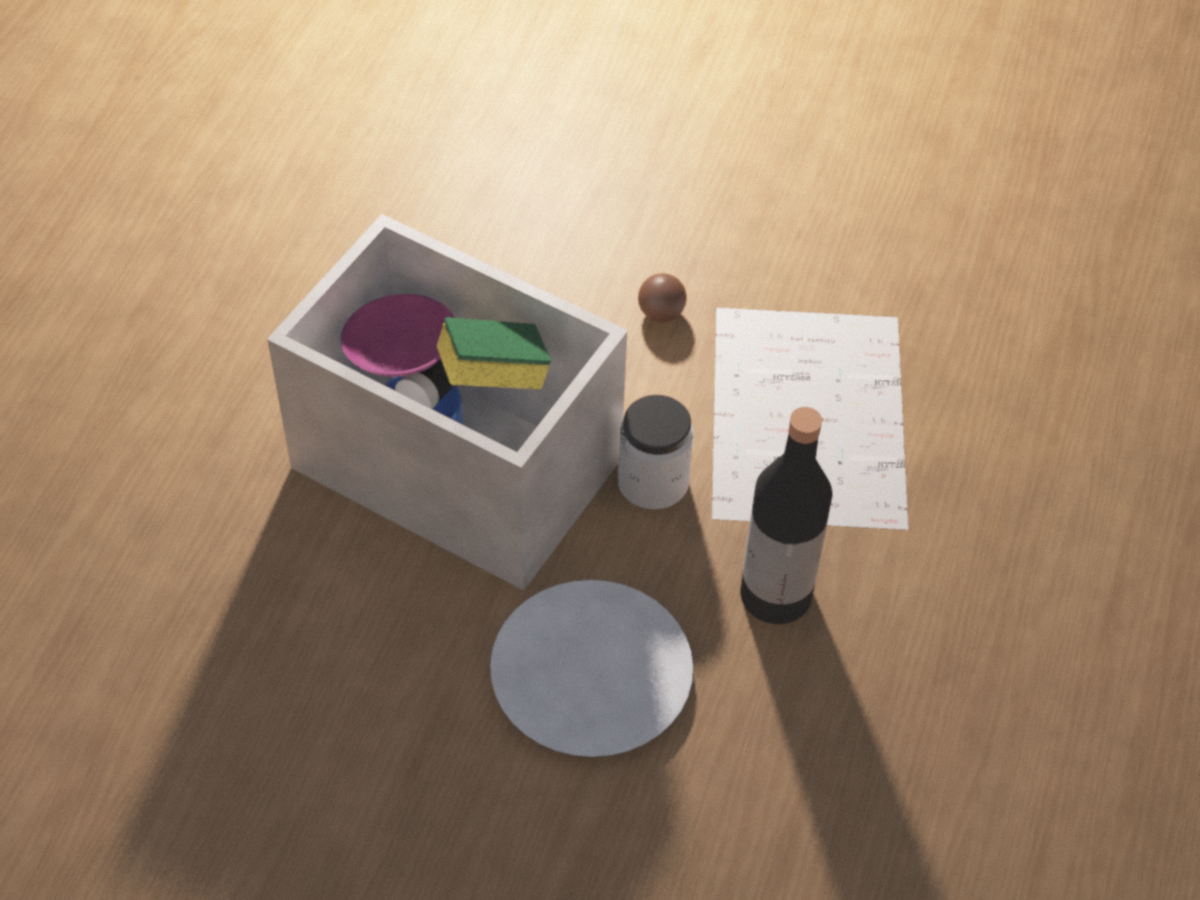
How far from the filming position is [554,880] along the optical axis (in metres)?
1.852

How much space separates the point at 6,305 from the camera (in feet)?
7.409

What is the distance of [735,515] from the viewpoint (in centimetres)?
210.4

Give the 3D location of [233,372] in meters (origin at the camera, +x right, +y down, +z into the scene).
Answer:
(-0.413, -0.087, 2.207)

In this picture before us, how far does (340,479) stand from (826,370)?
56.5 cm

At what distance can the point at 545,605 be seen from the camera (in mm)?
2018

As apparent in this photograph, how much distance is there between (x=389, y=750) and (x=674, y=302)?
0.622m

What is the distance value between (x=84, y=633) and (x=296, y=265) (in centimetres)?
53.3

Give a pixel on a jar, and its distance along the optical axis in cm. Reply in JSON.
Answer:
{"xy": [655, 451], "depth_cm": 202.1}

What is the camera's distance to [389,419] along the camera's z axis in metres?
1.936

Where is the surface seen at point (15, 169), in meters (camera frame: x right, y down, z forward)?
(-0.713, -0.342, 2.386)

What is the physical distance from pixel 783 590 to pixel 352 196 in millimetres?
772

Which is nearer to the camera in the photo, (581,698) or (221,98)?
(581,698)

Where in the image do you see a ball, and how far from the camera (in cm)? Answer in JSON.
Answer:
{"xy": [662, 297], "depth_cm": 221.9}

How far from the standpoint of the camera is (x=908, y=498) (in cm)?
212.2

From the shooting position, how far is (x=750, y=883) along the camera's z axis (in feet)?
6.084

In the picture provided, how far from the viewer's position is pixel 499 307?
203.9cm

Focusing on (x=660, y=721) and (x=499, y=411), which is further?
(x=499, y=411)

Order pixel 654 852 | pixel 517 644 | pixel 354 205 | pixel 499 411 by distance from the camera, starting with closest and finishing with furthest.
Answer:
pixel 654 852 → pixel 517 644 → pixel 499 411 → pixel 354 205
